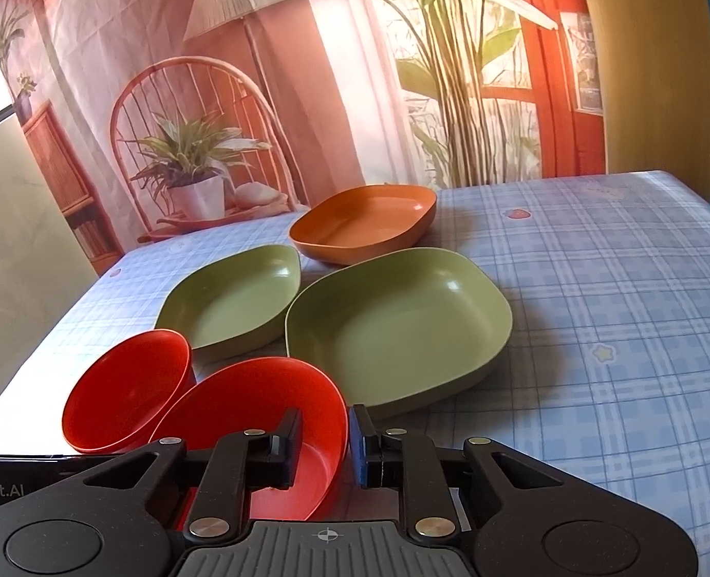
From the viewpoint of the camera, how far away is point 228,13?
465mm

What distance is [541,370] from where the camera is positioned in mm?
220

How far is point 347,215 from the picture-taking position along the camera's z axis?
462 mm

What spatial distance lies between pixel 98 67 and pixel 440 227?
0.724m

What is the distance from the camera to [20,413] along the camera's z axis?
31.4cm

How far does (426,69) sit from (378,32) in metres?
0.085

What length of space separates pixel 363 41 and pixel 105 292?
0.545 meters

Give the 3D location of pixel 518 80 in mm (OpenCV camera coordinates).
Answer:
(229, -291, 443)

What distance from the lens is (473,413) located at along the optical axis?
20.9cm

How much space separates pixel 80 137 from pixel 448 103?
774 mm

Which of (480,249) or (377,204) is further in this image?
(377,204)

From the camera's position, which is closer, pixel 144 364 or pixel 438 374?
pixel 438 374

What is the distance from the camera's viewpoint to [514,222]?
373mm

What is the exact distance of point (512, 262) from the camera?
319 mm

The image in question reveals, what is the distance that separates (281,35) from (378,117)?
198 millimetres

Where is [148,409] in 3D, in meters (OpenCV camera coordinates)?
(-0.164, 0.095, 0.264)

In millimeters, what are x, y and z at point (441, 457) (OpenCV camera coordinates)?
(22, 41, 88)

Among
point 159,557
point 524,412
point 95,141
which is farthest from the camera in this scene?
point 95,141

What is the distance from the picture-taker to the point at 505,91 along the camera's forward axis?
459 millimetres

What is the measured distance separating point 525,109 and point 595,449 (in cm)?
46.2

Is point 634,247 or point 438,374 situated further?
point 634,247

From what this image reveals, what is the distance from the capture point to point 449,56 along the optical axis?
45.2 centimetres

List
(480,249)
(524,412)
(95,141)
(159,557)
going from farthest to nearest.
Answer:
(95,141), (480,249), (524,412), (159,557)
